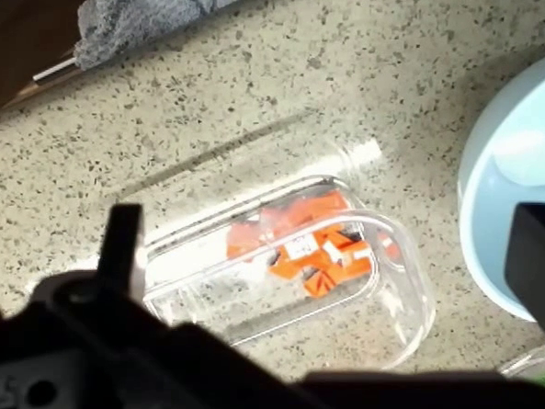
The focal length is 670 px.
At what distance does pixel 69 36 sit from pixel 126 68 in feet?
0.750

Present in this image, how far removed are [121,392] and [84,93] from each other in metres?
0.317

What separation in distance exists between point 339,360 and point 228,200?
0.167m

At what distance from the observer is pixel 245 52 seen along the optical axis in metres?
0.392

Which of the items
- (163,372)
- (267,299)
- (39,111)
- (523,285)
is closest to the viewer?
(163,372)

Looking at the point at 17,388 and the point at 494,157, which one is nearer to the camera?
the point at 17,388

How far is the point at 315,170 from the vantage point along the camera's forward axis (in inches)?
17.31

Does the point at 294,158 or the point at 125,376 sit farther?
the point at 294,158

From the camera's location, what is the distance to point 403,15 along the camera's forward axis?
399 millimetres

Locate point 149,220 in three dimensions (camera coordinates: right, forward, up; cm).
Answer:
(-8.0, 43.5, -1.0)

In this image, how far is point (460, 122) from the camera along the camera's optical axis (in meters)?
0.442

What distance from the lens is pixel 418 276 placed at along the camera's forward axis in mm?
426

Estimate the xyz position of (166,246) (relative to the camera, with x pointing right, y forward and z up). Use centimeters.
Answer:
(-7.1, 44.6, -2.8)

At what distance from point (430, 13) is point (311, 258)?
0.175 m

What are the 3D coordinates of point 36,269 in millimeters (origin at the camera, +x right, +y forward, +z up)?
(-157, 438, -44)

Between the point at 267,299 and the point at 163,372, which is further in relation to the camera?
the point at 267,299

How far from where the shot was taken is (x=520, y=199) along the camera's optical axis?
1.521 feet

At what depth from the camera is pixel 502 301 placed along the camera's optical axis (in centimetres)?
41.3

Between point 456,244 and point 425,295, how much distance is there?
73 mm

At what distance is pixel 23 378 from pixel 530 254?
0.361ft

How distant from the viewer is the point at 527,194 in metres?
0.469

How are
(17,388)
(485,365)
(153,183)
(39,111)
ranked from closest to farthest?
(17,388)
(39,111)
(153,183)
(485,365)

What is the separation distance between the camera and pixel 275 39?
15.42 inches
